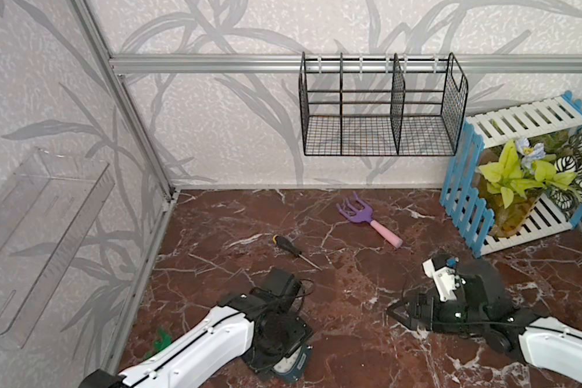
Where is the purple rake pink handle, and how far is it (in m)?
(360, 212), 1.181 m
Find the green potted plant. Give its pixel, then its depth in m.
(561, 168), 0.899 m
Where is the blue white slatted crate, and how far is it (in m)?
(464, 194), 1.053 m
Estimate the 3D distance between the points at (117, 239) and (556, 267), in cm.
107.6
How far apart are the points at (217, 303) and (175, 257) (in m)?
0.536
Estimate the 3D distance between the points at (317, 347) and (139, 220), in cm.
60.2
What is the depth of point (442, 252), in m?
1.099
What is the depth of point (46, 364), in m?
0.795
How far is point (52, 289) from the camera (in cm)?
65.1
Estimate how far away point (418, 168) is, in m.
1.231
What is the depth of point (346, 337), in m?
0.947
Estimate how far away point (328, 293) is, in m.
1.015
